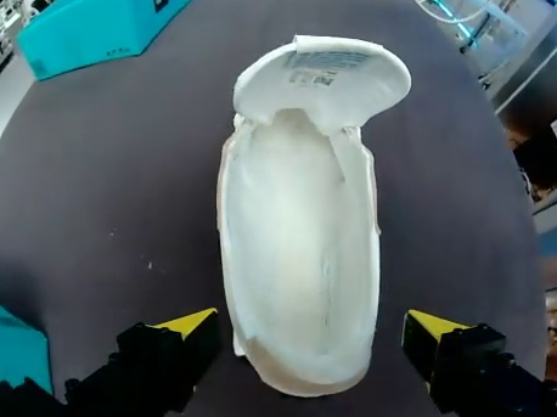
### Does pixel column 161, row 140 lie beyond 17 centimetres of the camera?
yes

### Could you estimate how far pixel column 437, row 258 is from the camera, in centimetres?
~22.2 centimetres

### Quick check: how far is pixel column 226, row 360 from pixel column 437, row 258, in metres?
~0.221 metres

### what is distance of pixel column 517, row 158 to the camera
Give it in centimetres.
~130.8 centimetres

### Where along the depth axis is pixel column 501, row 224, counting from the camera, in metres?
~0.242 metres

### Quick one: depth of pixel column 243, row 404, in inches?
~6.5 inches

